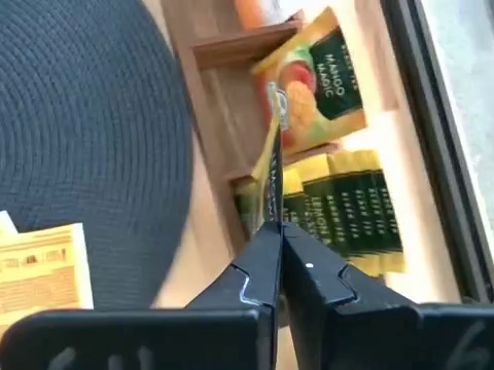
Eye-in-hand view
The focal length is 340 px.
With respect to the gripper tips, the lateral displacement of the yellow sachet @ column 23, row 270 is 14.8 centimetres left.
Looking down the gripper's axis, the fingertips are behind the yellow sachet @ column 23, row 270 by 7.2 centimetres.
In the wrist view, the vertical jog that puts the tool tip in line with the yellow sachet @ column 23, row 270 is 6.3 centimetres down.
